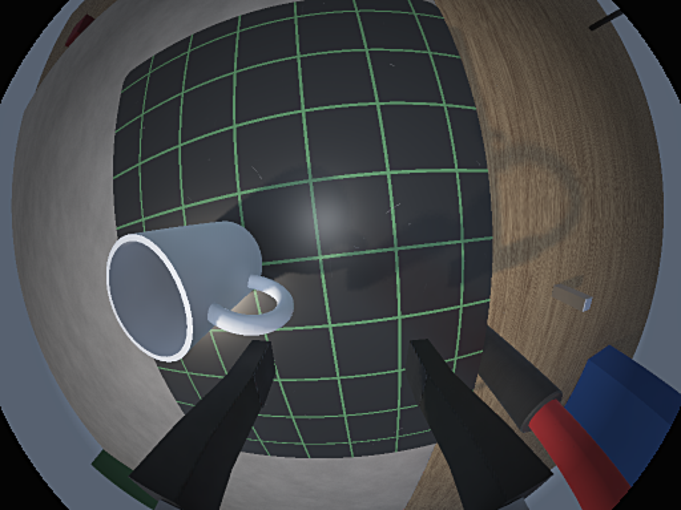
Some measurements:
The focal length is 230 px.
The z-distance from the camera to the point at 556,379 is 103.8 centimetres.
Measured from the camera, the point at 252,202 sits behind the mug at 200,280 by 7.5 centimetres.
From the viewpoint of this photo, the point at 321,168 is 16.1 centimetres away.
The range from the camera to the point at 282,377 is 19.5 centimetres.
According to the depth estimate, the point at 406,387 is 19.7 centimetres from the camera.
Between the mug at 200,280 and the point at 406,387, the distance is 20.4 centimetres.
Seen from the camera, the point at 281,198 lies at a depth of 16.5 centimetres.
